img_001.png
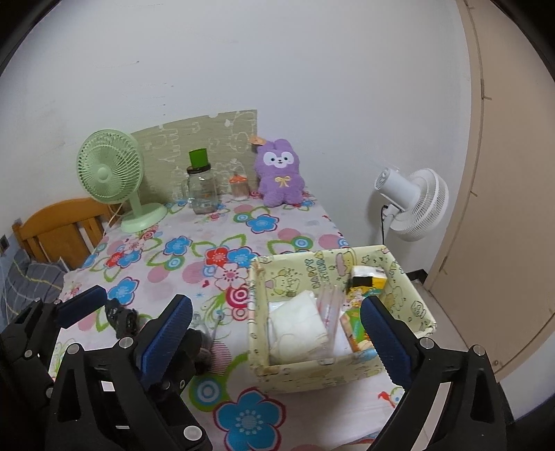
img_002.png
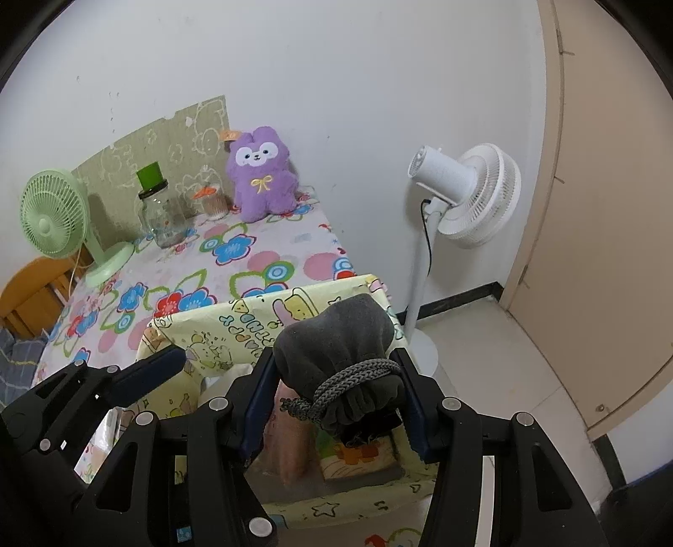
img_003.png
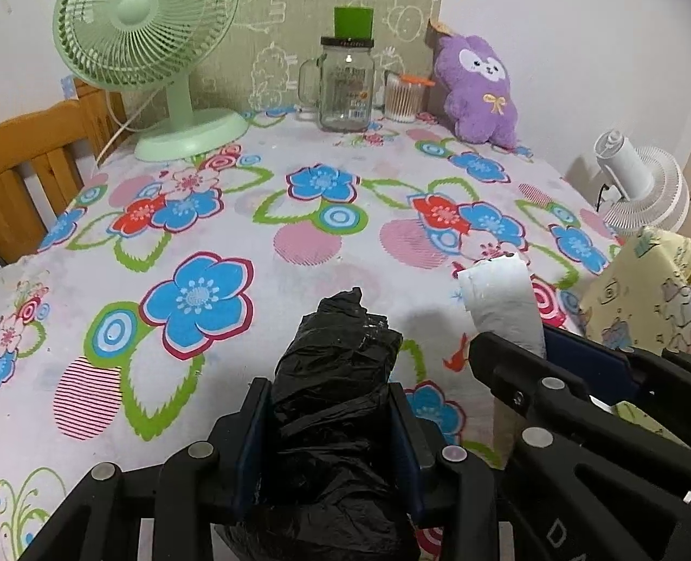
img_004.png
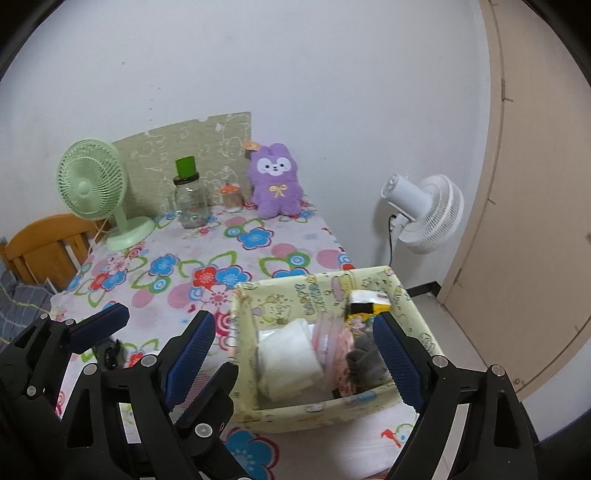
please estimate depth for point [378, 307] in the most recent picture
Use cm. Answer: 24.9 centimetres
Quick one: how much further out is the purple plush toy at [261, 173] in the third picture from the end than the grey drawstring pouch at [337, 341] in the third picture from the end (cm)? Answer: 37.1 centimetres
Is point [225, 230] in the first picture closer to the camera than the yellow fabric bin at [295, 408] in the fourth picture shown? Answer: no
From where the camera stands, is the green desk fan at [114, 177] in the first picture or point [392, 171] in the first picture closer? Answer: the green desk fan at [114, 177] in the first picture
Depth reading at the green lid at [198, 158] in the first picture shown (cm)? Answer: 52.9 centimetres
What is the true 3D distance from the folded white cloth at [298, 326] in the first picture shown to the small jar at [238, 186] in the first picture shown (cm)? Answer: 50.2 centimetres
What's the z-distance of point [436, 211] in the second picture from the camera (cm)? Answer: 58.9 centimetres
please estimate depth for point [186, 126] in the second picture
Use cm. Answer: 44.6 centimetres
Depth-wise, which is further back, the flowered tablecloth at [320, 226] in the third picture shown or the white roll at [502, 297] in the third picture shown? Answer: the flowered tablecloth
